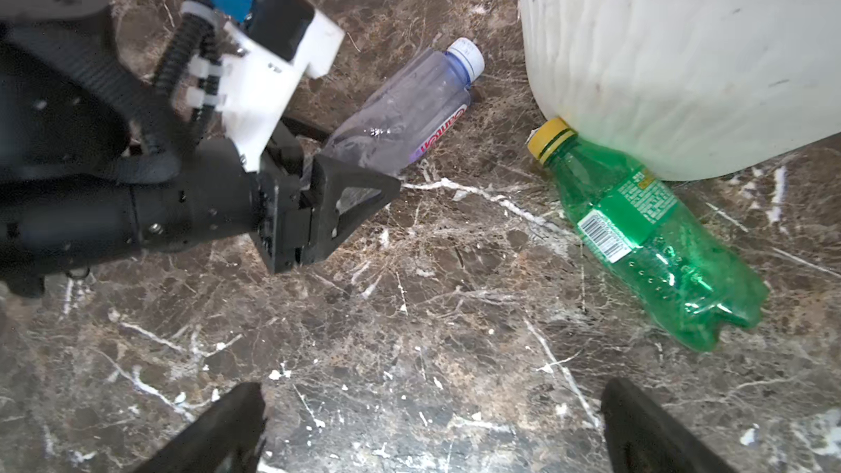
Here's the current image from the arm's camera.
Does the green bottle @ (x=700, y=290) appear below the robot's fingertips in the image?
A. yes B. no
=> B
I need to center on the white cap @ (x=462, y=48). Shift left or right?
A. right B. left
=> A
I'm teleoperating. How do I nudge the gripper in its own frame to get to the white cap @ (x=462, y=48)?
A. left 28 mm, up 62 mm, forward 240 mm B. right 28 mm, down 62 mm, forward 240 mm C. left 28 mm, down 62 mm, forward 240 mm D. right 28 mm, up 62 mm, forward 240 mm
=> D
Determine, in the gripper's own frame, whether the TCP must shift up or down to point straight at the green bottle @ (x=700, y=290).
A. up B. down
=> B
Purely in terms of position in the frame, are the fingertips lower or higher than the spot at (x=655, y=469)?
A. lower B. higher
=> B
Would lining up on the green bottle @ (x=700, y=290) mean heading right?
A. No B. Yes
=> B
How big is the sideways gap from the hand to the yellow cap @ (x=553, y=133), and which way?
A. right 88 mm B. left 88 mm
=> A
